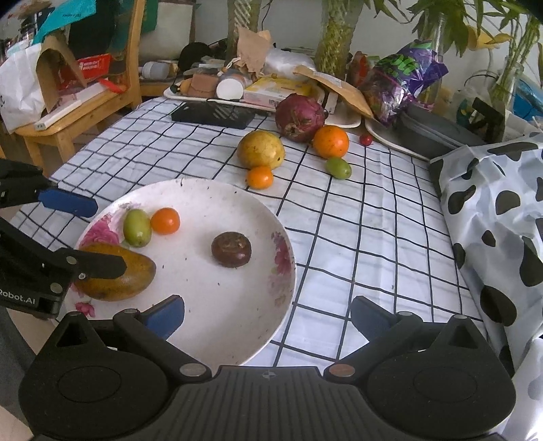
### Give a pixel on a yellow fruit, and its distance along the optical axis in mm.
<260, 150>, 290 millimetres

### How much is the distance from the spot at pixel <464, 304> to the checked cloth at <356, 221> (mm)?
About 167 millimetres

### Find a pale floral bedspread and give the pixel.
I can't answer that: there isn't a pale floral bedspread in the photo.

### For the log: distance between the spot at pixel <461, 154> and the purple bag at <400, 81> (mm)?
About 185 millimetres

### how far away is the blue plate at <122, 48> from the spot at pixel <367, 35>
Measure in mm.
This image doesn't seem to have a blue plate in it.

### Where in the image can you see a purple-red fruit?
<299, 117>

